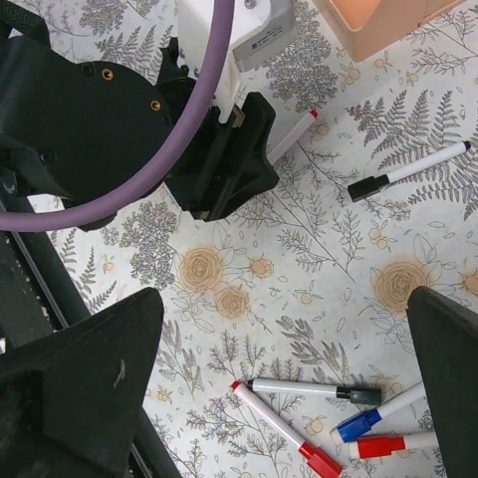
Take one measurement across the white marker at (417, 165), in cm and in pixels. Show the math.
True span ≈ 10.5 cm
Edges: (349, 194), (469, 143)
Span in pixels = √((469 − 349)² + (194 − 143)²) = 130 px
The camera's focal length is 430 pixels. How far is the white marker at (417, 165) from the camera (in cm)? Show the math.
Depth = focal length × true span ÷ span in pixels = 430 × 10.5 ÷ 130 = 34.7 cm
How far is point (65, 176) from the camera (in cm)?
16.3
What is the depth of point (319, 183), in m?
0.38
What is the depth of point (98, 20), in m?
0.47
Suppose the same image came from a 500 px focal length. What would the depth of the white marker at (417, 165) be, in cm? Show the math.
Depth = focal length × true span ÷ span in pixels = 500 × 10.5 ÷ 130 = 40.4 cm
